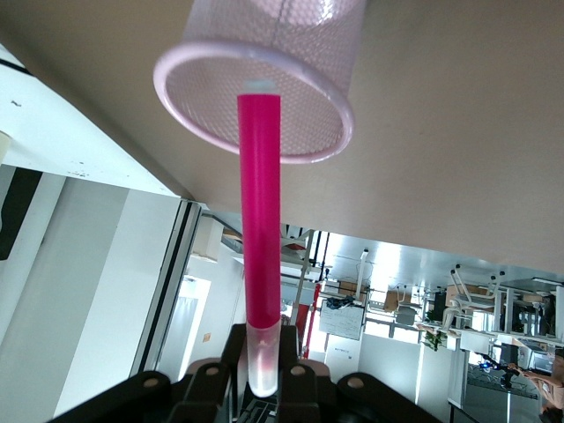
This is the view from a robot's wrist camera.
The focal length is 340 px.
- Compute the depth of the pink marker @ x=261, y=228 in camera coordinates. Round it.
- around 5 inches
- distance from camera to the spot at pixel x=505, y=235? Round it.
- around 22 inches
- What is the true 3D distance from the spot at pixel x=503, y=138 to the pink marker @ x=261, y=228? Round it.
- around 11 inches
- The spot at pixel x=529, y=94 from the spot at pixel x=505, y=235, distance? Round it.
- around 15 inches
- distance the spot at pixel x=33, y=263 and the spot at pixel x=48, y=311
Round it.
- around 7 inches
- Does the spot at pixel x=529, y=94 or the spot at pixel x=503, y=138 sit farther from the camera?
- the spot at pixel x=503, y=138
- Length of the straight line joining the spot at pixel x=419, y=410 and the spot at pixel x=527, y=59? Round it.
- around 9 inches
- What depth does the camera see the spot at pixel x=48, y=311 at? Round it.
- around 51 inches
